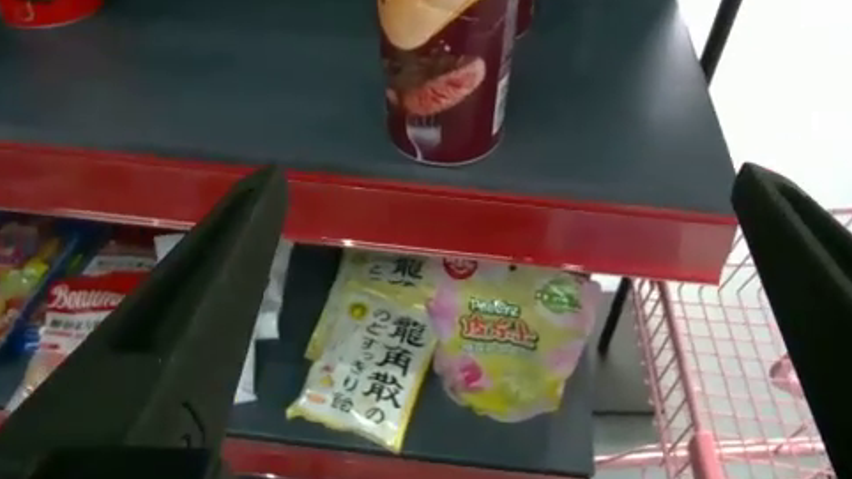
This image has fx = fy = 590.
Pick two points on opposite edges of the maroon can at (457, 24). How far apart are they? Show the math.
Actual size ≈ 6.2 cm
Edges: (379, 24), (515, 24)
Size in pixels = 515 - 379 = 136 px
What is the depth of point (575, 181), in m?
0.309
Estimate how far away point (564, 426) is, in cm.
63.9
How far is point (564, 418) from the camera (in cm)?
64.7
